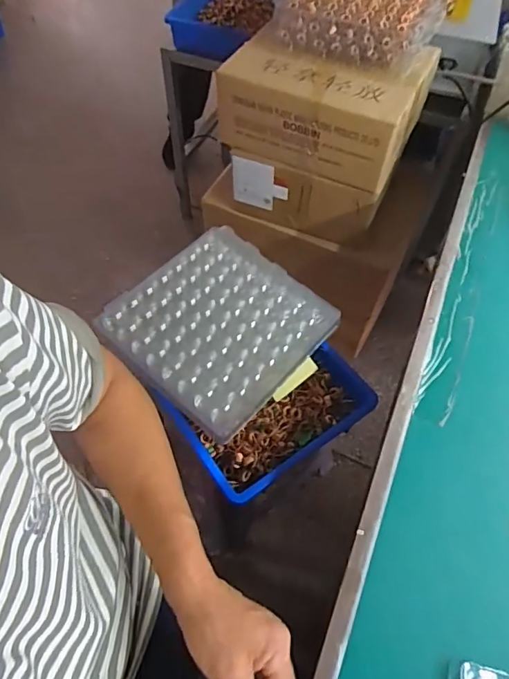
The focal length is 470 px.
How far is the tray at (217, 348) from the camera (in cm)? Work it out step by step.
Endpoints: (273, 262), (154, 387)
True span ≈ 28.4 cm
Span in the image = √((273 − 154)² + (387 − 262)²) = 173 px
Depth = focal length × true span ÷ span in the image = 470 × 28.4 ÷ 173 = 77.2 cm
